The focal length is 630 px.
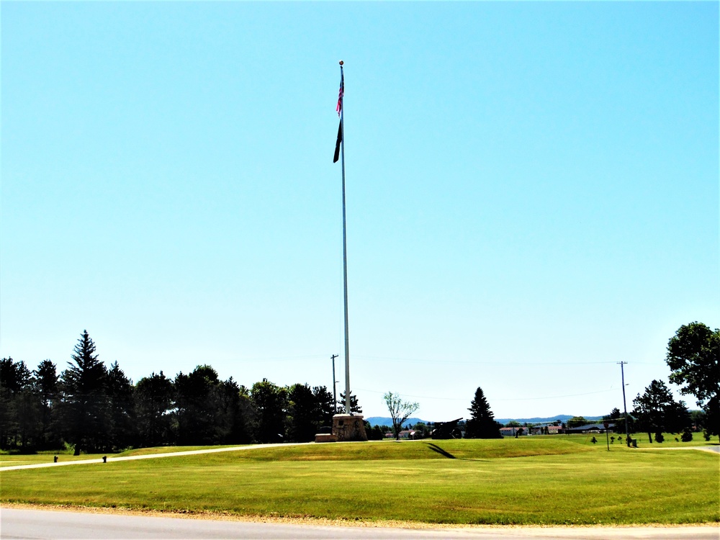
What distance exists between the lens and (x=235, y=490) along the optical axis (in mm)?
19578

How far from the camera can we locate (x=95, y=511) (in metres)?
18.5

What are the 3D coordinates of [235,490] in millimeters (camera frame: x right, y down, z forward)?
(-3888, 6868, 19578)

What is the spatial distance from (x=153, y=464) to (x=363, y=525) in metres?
21.8

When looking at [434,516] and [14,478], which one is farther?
[14,478]

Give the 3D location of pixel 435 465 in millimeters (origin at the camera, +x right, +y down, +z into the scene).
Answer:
(3402, 8754, 28172)

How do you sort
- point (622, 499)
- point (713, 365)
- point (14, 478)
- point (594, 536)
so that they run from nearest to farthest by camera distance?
point (594, 536), point (622, 499), point (14, 478), point (713, 365)

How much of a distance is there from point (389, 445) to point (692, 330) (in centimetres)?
5247

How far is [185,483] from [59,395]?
2437 inches

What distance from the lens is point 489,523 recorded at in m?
15.2

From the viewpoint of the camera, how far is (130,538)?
14094mm

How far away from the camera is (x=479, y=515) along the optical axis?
1566 cm

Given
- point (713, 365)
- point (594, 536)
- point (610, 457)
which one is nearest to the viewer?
point (594, 536)

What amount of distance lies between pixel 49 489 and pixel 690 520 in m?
20.1

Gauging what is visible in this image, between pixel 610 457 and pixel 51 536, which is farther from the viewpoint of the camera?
pixel 610 457

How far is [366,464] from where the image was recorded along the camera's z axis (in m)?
29.3

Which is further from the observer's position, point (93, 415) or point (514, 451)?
point (93, 415)

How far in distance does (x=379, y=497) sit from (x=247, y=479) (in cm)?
661

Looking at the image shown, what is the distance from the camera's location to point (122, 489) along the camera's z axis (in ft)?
69.0

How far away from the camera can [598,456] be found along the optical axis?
1460 inches

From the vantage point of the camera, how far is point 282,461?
33906mm

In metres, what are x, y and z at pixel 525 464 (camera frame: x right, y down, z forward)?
(7.71, 9.05, 29.34)

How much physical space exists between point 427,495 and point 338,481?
431 cm
